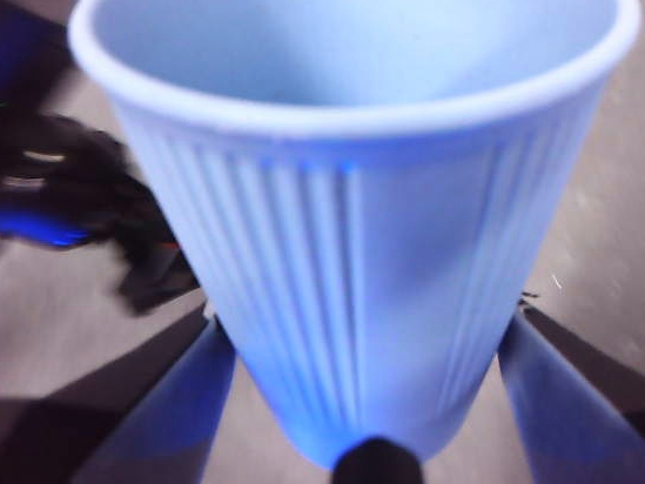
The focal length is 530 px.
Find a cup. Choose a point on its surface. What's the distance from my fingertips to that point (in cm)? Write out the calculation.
Where the fingertips would meet: pixel (368, 302), depth ≈ 13.4 cm
Cup: pixel (400, 183), depth ≈ 5.8 cm
Ahead = object depth − fingertip depth = 5.8 − 13.4 = -7.6 cm
Right of the fingertips ≈ 0.4 cm
Down from the fingertips ≈ -2.8 cm
Straight-line distance = √(ahead² + right² + down²) = √((-7.6)² + 0.4² + (-2.8)²) = 8.1 cm
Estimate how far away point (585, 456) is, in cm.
8.8
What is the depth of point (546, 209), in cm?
7.5
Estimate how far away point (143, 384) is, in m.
0.084
